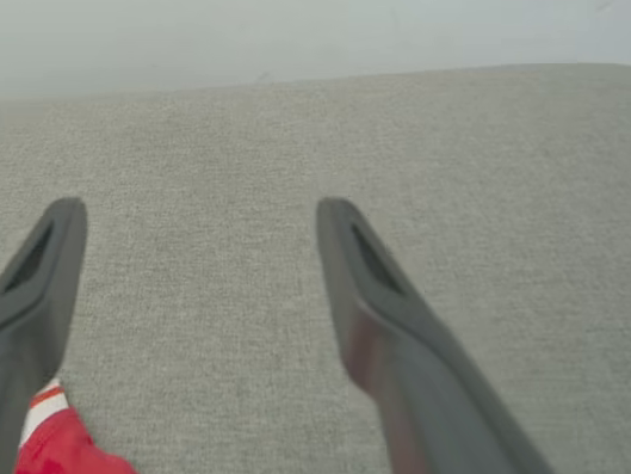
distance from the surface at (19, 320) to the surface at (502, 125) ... 38.7 cm
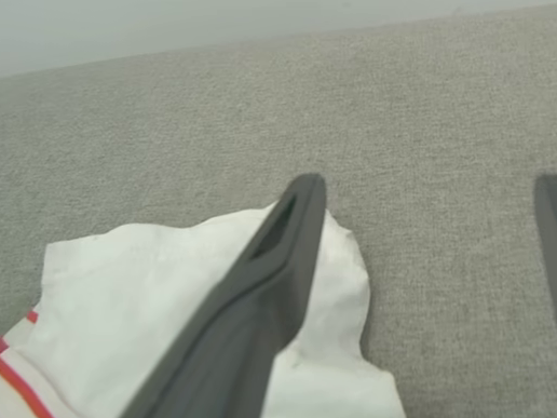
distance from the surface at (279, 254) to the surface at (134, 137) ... 30.5 cm
